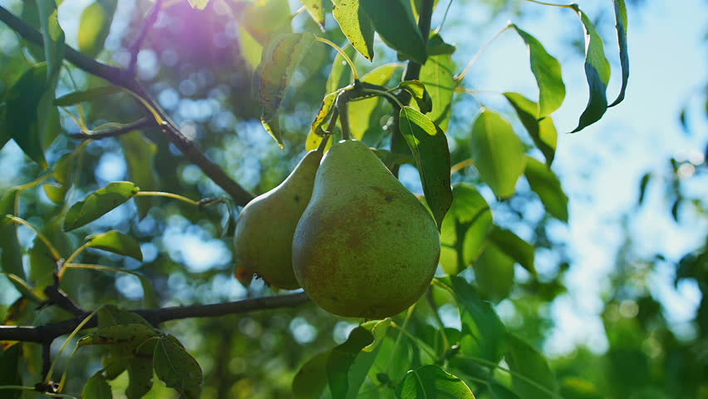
What's the grasp width for the pear near (364,238), in cm?
roughly 6.8 cm
The pear stem near (343,115) — how long is it, in cm?
That's around 2.5 cm.
